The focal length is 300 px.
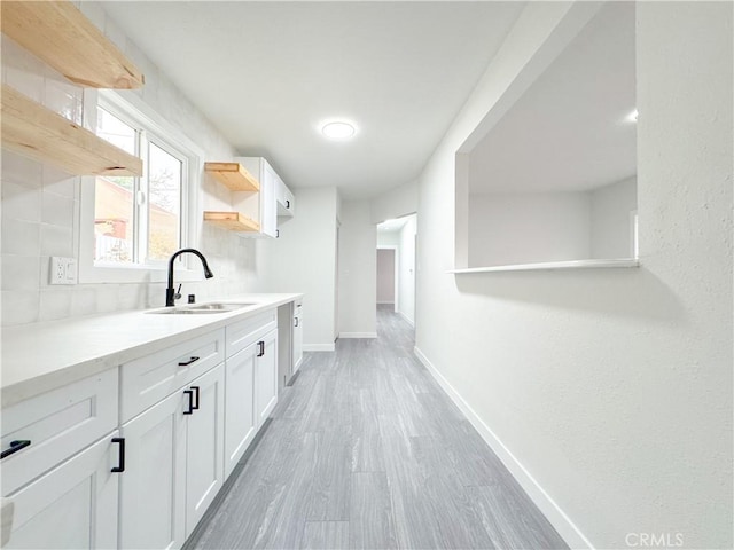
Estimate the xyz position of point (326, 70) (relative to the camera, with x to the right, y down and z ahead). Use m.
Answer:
(-0.25, -1.28, 1.84)

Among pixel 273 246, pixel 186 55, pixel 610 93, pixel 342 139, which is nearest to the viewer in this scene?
pixel 186 55

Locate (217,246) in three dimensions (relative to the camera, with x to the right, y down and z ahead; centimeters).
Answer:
(-133, -25, 262)

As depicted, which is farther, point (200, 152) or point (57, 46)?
point (200, 152)

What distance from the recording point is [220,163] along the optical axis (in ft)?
7.75

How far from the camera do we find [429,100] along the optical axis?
7.18 ft

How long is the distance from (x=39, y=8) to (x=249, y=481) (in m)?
2.04

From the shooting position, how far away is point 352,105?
7.35ft

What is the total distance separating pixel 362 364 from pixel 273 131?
105 inches

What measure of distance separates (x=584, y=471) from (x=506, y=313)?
0.79 meters

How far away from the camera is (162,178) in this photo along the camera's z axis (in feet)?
6.73

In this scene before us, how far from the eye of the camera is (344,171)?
3730 mm

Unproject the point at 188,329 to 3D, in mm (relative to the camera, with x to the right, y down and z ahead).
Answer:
(-638, 195, 1059)

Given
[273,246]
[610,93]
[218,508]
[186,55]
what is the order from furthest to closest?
1. [273,246]
2. [610,93]
3. [186,55]
4. [218,508]

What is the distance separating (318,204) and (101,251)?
2.94 metres

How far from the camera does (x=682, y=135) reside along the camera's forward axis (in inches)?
31.0

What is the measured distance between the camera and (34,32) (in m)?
1.01

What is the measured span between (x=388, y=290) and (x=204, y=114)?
8.74 m

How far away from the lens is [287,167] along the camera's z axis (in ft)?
11.7

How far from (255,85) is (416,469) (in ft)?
8.50

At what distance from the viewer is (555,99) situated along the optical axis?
221cm

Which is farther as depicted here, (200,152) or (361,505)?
(200,152)

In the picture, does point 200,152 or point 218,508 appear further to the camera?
point 200,152
